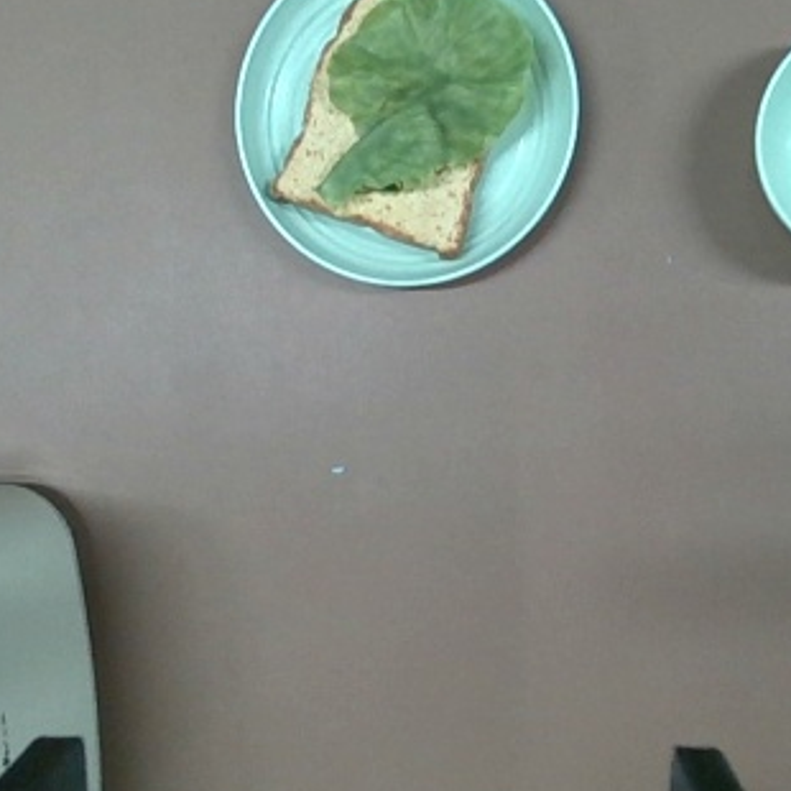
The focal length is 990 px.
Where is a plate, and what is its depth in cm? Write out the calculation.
Location: (526, 167)
Edges: (236, 112), (577, 112)
Apparent span = 577 - 236 = 341 px
Physical span: about 19.9 cm
Distance from the camera = focal length * physical span / apparent span = 990 * 19.9 / 341 = 57.8 cm
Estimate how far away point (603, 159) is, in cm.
57.5
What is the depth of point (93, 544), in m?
0.627
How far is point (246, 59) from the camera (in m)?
0.575
